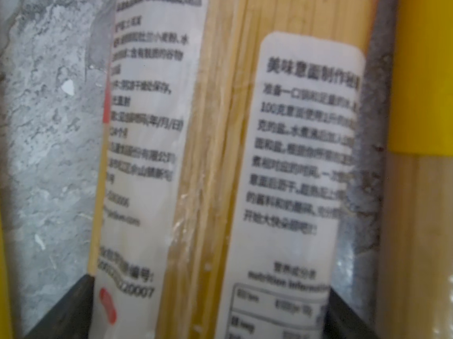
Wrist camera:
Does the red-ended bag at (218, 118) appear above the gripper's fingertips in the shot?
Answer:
yes
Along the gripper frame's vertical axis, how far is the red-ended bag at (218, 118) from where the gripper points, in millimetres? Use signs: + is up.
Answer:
+62
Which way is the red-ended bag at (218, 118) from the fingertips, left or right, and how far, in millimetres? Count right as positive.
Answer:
+4
